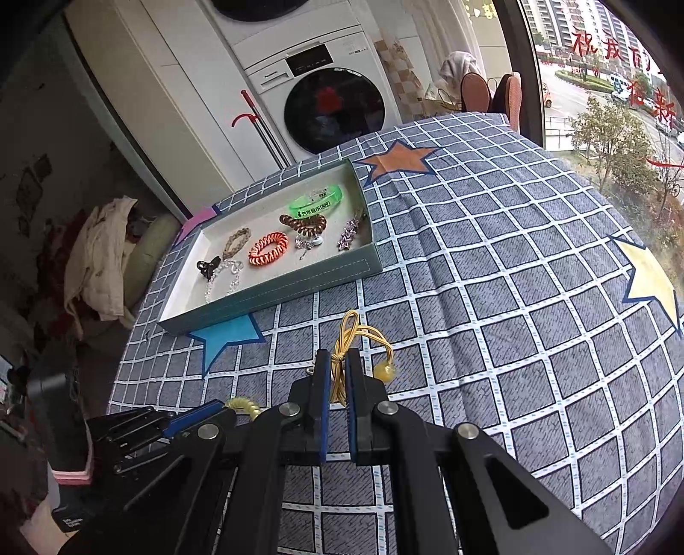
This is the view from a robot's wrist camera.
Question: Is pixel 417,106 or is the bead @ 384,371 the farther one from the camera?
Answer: Pixel 417,106.

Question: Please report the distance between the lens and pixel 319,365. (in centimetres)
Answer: About 10.4 centimetres.

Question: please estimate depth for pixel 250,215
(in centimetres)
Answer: About 41.1 centimetres.

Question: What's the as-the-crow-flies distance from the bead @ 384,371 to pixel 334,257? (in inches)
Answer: About 4.2 inches.

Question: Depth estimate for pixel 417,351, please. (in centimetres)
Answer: About 18.1 centimetres.

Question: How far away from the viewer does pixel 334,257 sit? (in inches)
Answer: About 8.8 inches.

